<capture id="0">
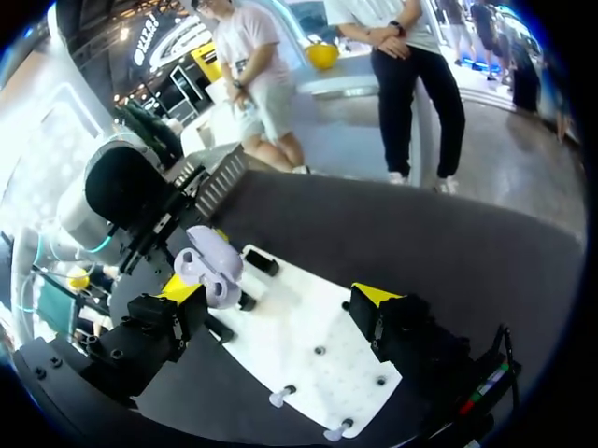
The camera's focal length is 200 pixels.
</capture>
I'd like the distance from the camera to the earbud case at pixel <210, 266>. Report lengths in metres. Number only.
0.120
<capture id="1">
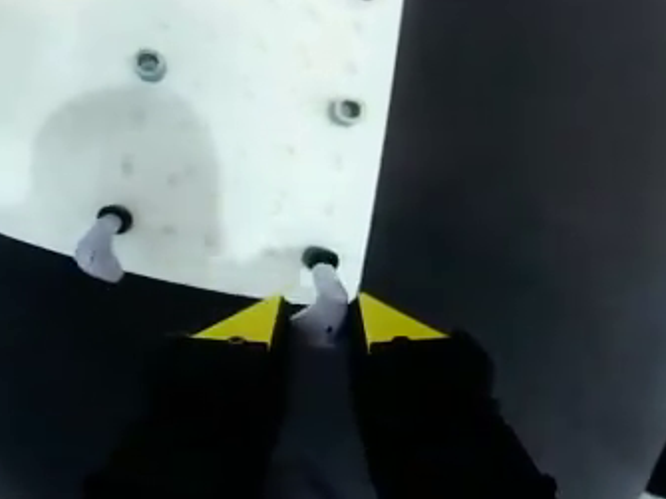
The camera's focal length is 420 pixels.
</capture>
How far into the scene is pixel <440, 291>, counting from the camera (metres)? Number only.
0.186
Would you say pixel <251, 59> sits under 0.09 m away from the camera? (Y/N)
N
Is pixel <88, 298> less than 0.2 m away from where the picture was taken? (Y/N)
Y
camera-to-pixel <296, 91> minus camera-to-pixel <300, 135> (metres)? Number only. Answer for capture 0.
-1.075
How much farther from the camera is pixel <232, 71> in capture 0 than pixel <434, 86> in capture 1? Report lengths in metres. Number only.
0.663
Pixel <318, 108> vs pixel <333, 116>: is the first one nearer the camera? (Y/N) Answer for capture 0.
N
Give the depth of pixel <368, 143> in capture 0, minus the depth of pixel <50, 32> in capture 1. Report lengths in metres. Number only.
1.330
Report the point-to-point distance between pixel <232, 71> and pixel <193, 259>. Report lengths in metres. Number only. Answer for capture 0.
1.125
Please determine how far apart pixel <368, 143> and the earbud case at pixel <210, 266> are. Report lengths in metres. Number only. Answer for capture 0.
1.650
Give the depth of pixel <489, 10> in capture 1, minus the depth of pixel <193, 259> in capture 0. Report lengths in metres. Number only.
0.054
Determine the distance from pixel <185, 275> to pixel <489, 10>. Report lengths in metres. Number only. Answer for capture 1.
0.188
